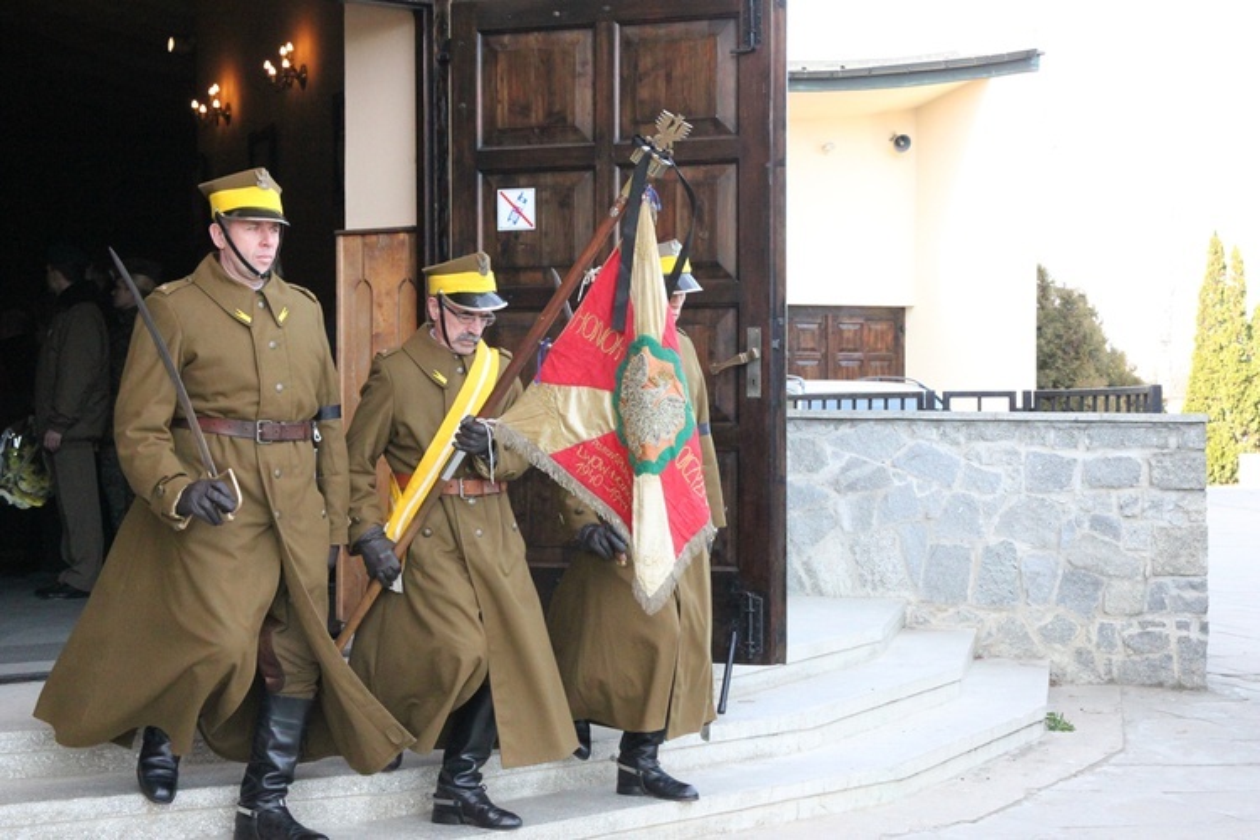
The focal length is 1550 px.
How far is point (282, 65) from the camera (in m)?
10.523
